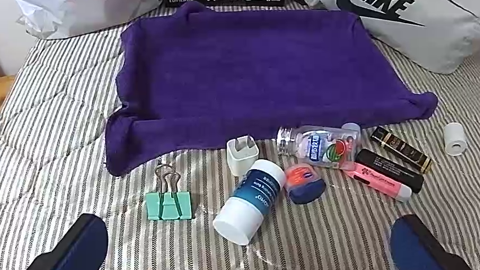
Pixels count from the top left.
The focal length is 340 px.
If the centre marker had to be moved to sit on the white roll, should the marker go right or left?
right

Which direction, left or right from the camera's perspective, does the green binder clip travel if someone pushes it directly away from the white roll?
left

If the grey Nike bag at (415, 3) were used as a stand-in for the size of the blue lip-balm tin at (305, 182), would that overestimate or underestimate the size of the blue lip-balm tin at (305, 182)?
overestimate

